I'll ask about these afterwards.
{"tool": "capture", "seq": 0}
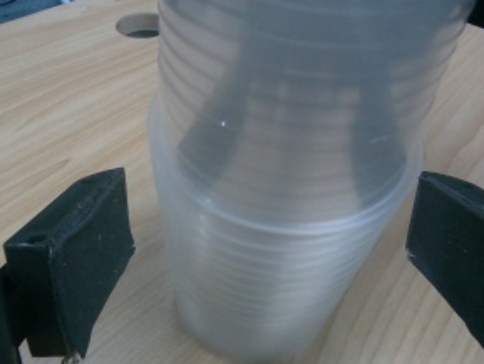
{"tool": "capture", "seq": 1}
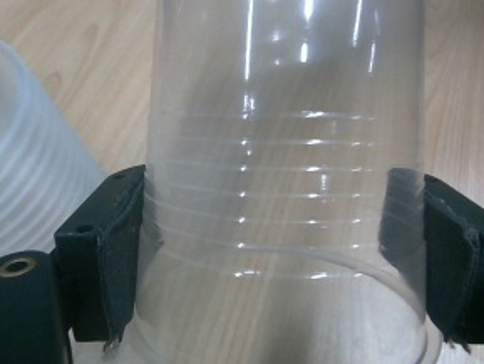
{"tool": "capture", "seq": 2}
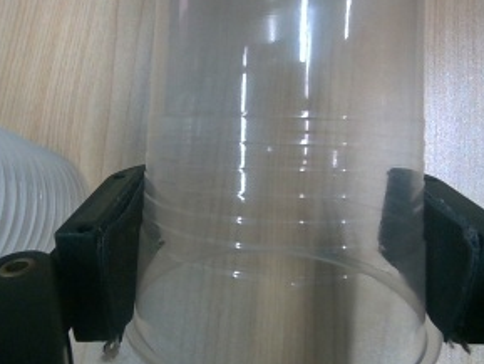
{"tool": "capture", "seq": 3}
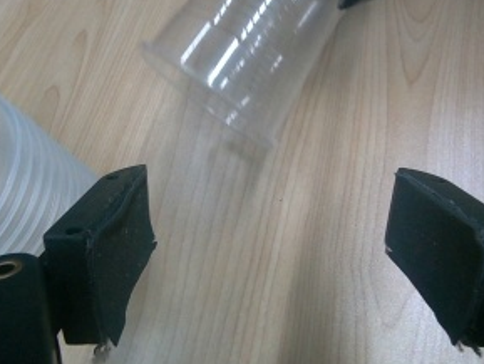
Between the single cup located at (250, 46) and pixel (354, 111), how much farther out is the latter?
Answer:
approx. 4.2 cm
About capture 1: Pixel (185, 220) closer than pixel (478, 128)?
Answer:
yes
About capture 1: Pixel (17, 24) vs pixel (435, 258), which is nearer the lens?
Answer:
pixel (435, 258)
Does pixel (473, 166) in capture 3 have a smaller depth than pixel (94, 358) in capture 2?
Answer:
no
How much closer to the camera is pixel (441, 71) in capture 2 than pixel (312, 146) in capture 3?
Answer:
4.6 cm
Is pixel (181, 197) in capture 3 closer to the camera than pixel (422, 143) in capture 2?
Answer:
no
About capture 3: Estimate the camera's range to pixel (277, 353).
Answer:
approx. 15.4 cm
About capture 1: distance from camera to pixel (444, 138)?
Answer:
approx. 19.2 cm
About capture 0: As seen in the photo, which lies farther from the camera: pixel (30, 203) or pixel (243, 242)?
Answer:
pixel (30, 203)
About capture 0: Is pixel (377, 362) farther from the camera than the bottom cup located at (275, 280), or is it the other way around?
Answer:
pixel (377, 362)
